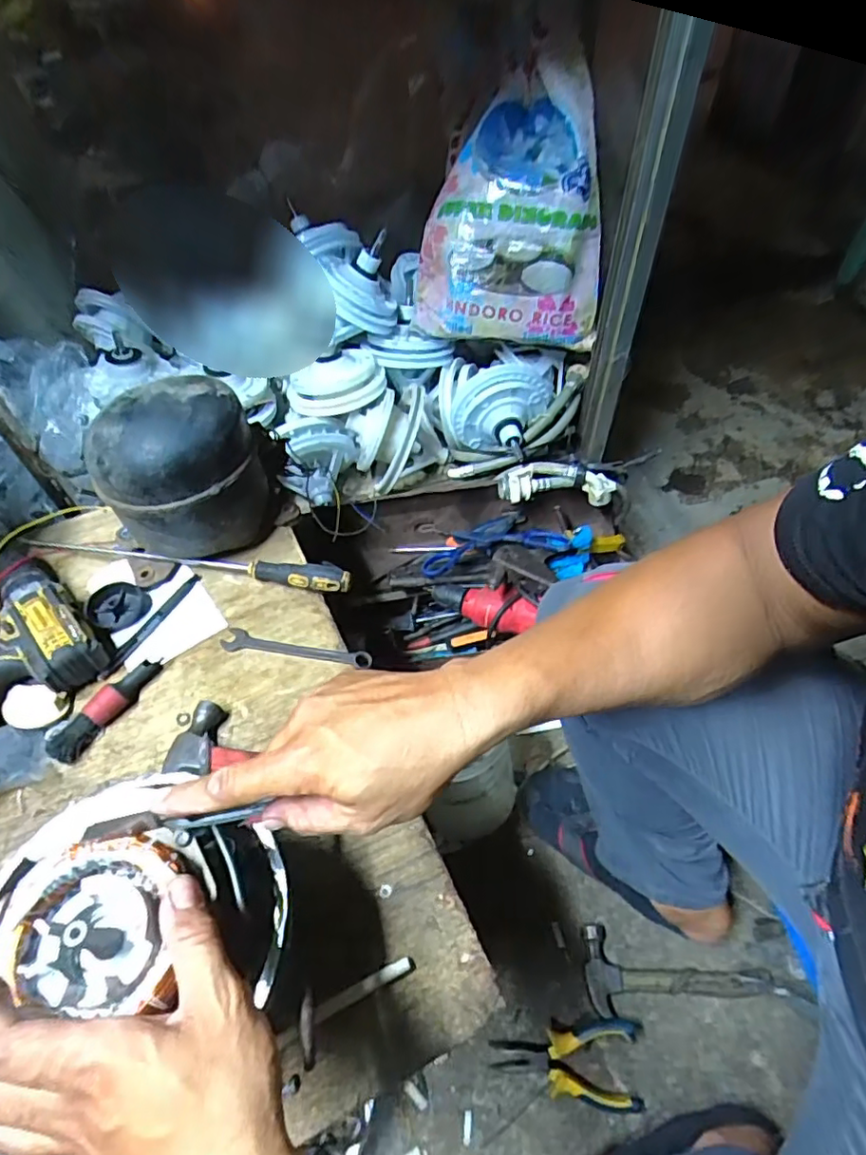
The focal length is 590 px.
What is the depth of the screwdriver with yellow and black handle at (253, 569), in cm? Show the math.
Opposite edges: (29, 545), (349, 573)
True span across the view ≈ 35.4 cm
Span in the image = √((349 − 29)² + (573 − 545)²) = 321 px
Depth = focal length × true span / span in the image = 590 × 35.4 / 321 = 65.1 cm
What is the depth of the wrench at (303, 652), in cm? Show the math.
Opposite edges: (220, 640), (371, 660)
True span across the view ≈ 15.3 cm
Span in the image = √((371 − 220)² + (660 − 640)²) = 152 px
Depth = focal length × true span / span in the image = 590 × 15.3 / 152 = 59.4 cm
